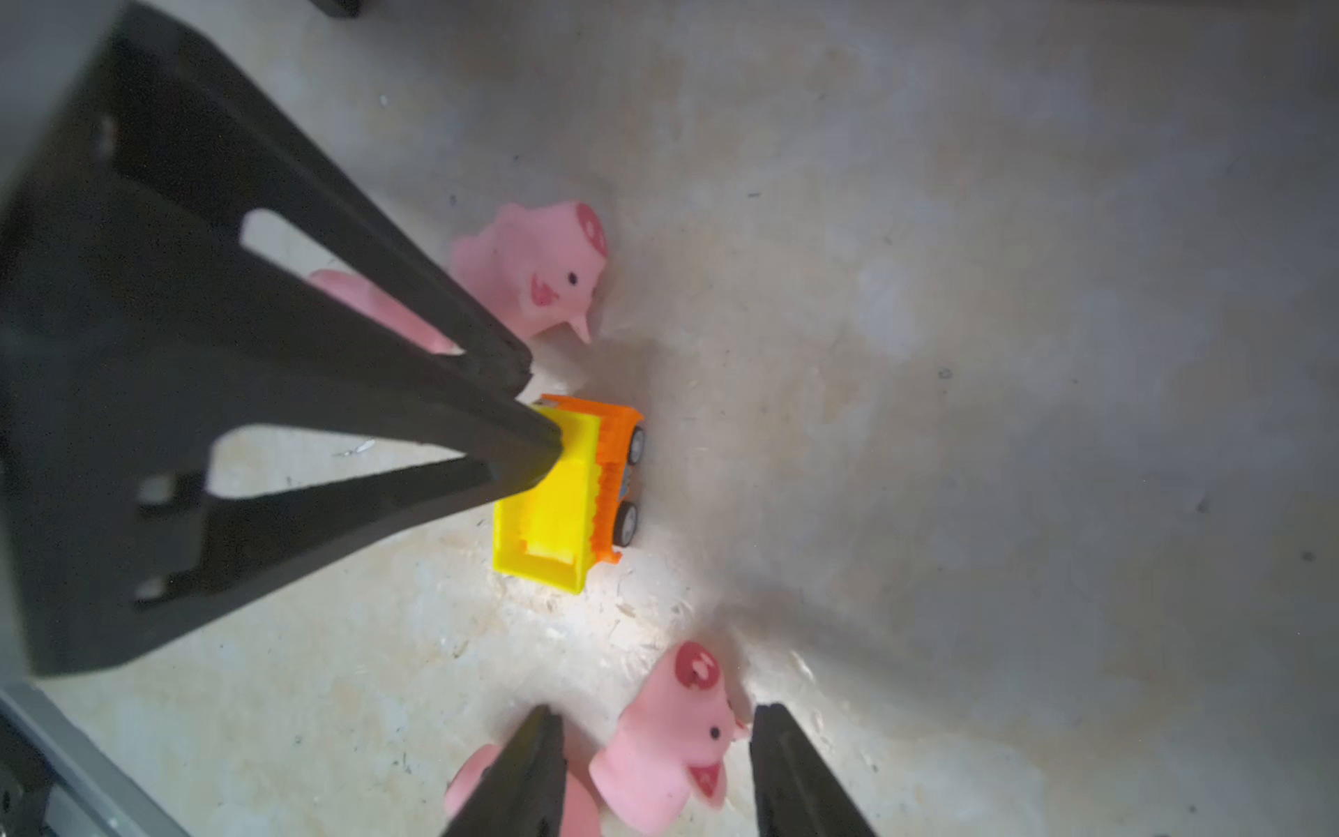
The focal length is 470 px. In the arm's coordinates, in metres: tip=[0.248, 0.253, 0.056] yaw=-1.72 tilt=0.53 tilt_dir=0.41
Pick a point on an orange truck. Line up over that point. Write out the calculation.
Orange truck: at (560, 527)
Going straight down, the gripper lands at: (724, 620)
Gap right in the picture ≈ -0.037 m
Gap up in the picture ≈ 0.029 m
Picture right, in the arm's axes = (cos(yaw), sin(yaw)) = (cos(-1.72), sin(-1.72)) = (-0.149, -0.989)
Picture up, in the arm's axes = (-sin(yaw), cos(yaw)) = (0.989, -0.149)
Move = gap right · picture right + gap up · picture up = -0.037 · (-0.149, -0.989) + 0.029 · (0.989, -0.149) = (0.034, 0.032) m
New position = tip + move = (0.248, 0.253) + (0.034, 0.032) = (0.282, 0.285) m
Distance to move = √(0.034² + 0.032²) = 0.047 m
Lined up already (within 0.02 m)? 0.047 ≥ 0.02, so no
